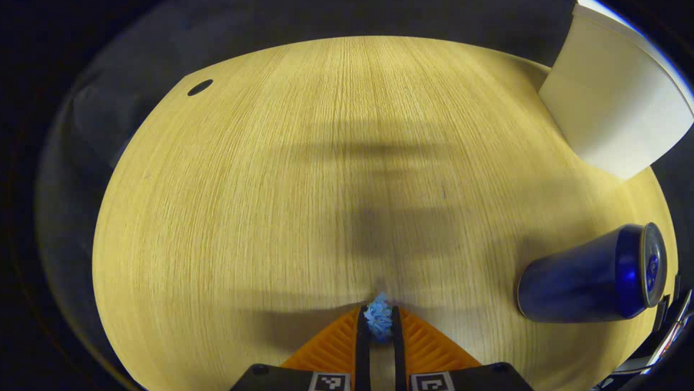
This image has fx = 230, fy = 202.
spatial distance the spot at pixel (500, 273) to the spot at pixel (245, 59) (centimetres) ... 52.9
range to the spot at pixel (245, 59) (centimetres) ... 33.6
the spot at pixel (500, 273) depth value (centimetres) ... 14.5
estimated depth of the spot at pixel (189, 152) (centimetres) ... 23.7
the spot at pixel (282, 248) z distance from camera (centimetres) ... 17.3
